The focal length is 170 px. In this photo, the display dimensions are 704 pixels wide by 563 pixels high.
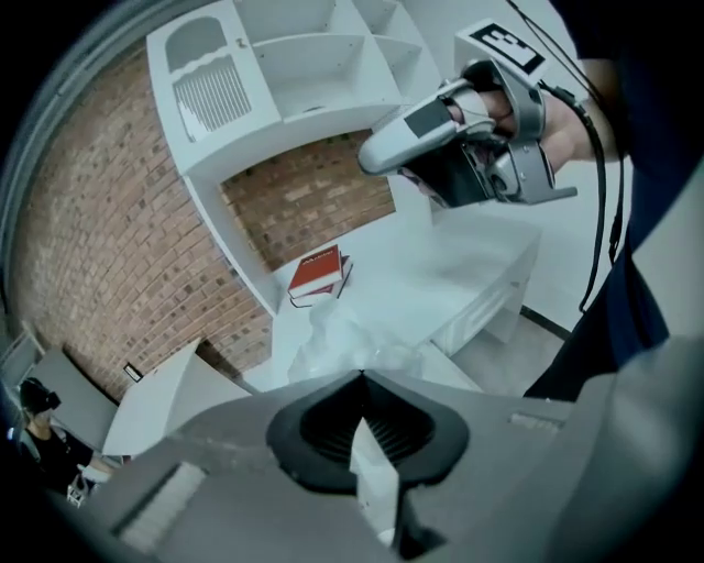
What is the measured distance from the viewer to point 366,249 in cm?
63.2

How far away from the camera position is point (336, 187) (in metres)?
0.67

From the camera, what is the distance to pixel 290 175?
0.58 meters

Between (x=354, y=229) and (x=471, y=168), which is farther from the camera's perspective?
(x=354, y=229)

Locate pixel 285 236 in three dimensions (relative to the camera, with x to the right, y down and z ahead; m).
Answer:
(-0.308, -0.210, 0.670)

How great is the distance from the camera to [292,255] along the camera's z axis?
2.337ft

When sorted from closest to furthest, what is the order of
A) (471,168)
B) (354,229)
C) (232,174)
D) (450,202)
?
(471,168) < (450,202) < (232,174) < (354,229)

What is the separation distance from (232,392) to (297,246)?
0.82 meters

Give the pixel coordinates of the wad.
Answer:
(337,335)

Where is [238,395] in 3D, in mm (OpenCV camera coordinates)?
(-632, 585, 678)

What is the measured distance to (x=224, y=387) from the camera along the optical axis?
62.6 centimetres

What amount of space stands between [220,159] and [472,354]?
94.5cm

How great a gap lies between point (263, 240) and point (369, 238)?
1.488 ft

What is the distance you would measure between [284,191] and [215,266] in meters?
0.43

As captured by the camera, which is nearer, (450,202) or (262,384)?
(450,202)

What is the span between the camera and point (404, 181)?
1.990ft

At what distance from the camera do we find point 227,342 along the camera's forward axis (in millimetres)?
724

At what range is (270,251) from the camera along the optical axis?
0.67 metres
